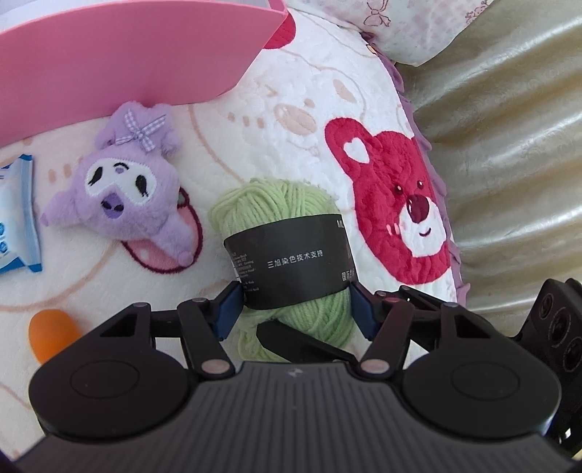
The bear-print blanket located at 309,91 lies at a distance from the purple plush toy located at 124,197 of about 223 mm.
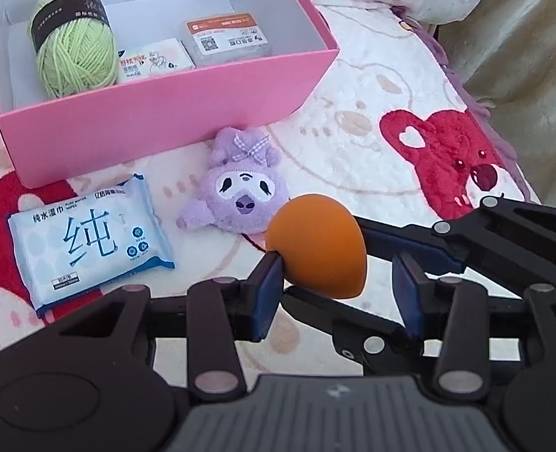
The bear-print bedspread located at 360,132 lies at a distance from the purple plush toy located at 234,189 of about 186 mm.
